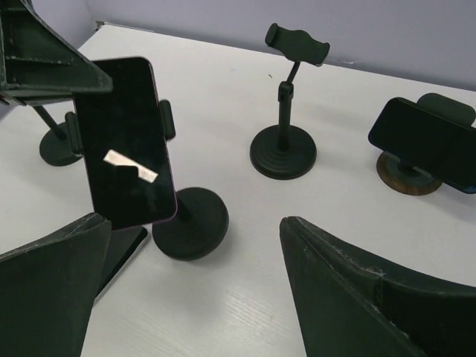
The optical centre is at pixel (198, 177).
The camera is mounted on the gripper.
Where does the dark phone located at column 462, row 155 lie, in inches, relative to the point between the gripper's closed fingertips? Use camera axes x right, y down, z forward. (13.1, -1.8, 9.7)
